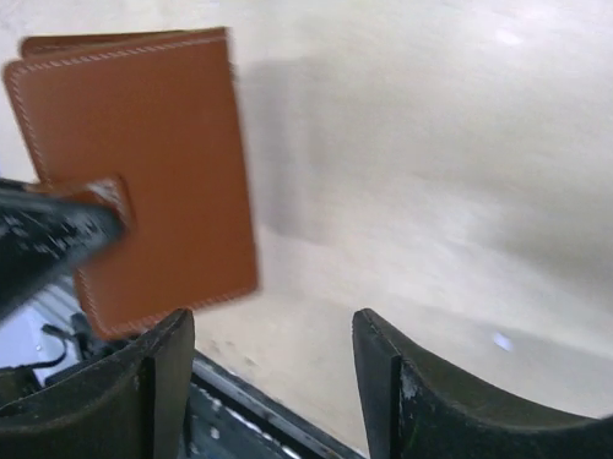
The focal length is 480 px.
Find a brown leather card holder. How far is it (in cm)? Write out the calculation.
Position in the image: (128, 115)
Edges: (49, 191), (245, 163)
Span in pixels = √((245 - 49)² + (191 - 163)²) = 198 px
Physical span ≈ 7.0 cm
Depth = focal length · physical span / span in pixels = 480 · 7.0 / 198 = 17.0 cm
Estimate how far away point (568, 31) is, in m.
0.127
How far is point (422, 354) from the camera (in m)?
0.105
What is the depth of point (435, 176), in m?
0.168
